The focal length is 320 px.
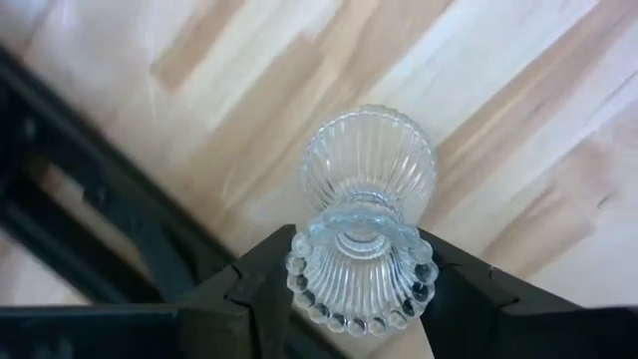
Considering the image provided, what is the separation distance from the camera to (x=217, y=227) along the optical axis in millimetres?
204

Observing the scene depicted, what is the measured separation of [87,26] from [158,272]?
14.3cm

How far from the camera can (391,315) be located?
3.55 inches

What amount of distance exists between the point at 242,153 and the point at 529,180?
160 mm

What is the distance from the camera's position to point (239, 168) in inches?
7.49

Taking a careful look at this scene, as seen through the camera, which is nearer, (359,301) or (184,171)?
(359,301)

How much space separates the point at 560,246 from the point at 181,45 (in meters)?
0.239

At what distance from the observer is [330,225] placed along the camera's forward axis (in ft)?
0.295

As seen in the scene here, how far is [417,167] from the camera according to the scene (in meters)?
0.171

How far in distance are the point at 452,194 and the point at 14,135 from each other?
0.225 metres

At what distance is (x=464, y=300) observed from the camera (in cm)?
7.1

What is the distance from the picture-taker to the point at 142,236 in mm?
187

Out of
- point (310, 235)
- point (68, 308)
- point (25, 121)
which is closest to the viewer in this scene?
point (68, 308)

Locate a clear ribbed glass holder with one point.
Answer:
(368,229)

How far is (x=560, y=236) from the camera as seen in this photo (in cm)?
18.1

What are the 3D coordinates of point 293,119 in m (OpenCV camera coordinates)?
(-0.015, -0.034, 0.178)

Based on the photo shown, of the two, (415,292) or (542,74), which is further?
(542,74)

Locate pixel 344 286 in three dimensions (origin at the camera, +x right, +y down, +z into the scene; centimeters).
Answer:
(0.7, 3.1, 9.5)
